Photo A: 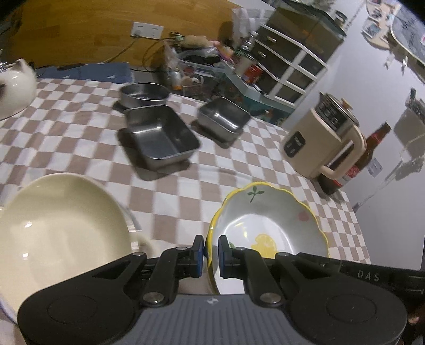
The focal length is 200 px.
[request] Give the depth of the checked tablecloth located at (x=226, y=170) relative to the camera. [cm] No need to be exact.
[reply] Approx. 39 centimetres.
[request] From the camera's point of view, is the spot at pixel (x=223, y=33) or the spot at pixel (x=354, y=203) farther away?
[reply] The spot at pixel (x=223, y=33).
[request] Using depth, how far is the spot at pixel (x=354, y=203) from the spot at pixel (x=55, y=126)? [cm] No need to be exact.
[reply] Approx. 96 centimetres.
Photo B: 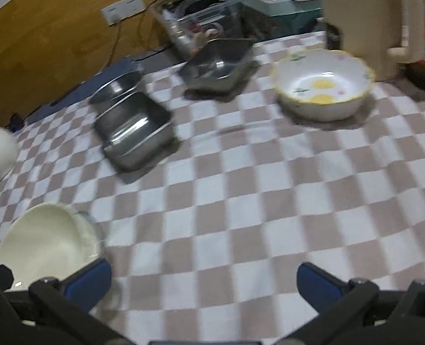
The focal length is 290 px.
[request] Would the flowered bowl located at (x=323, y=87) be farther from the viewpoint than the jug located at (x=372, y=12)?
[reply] Yes.
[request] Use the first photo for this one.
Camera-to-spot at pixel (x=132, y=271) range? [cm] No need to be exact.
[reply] Approx. 8 centimetres.
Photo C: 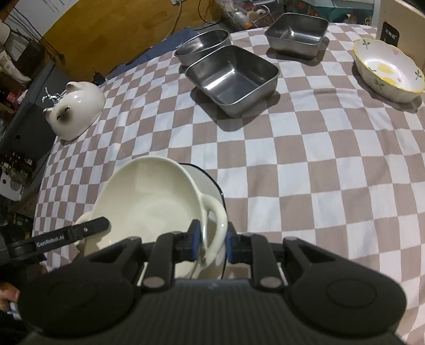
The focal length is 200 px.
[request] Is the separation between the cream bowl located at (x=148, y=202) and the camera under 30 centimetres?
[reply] Yes.
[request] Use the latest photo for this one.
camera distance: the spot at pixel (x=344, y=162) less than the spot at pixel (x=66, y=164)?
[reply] Yes.
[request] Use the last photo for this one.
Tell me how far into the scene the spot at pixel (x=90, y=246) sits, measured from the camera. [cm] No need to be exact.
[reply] Approx. 19 centimetres.
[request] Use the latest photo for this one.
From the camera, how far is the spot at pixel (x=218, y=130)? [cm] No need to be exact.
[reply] Approx. 28 centimetres.
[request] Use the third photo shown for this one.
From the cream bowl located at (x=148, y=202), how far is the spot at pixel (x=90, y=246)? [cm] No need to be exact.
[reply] Approx. 9 centimetres.
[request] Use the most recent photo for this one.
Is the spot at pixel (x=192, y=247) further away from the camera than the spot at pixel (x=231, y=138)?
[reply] No.
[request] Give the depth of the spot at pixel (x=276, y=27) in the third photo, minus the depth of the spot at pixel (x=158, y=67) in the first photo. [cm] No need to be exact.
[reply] -69 centimetres.
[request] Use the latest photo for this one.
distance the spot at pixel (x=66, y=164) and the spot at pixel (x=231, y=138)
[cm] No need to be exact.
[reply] Approx. 43 centimetres.
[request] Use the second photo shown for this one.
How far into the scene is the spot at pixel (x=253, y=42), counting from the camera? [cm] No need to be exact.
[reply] Approx. 47 centimetres.
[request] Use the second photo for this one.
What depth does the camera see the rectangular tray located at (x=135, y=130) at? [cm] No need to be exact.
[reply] Approx. 47 centimetres.
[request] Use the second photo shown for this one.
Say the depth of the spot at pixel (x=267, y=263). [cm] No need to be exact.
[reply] Approx. 27 centimetres.
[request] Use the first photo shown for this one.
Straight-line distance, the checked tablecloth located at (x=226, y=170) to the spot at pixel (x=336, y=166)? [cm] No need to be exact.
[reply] Approx. 31 centimetres.
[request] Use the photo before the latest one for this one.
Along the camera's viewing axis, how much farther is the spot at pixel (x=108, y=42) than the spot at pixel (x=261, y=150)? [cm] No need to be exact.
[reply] Approx. 77 centimetres.
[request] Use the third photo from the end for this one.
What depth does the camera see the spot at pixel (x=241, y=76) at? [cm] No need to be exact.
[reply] Approx. 77 centimetres.
